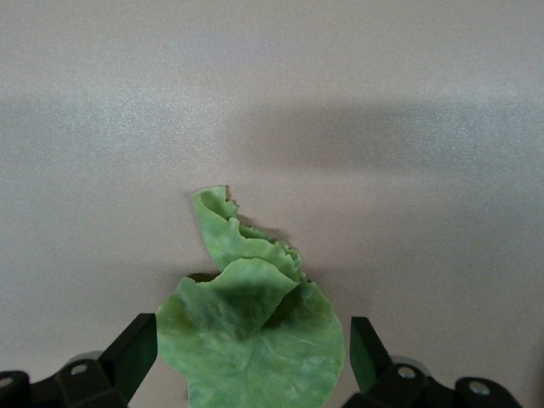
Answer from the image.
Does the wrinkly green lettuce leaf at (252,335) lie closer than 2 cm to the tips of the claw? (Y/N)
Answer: Y.
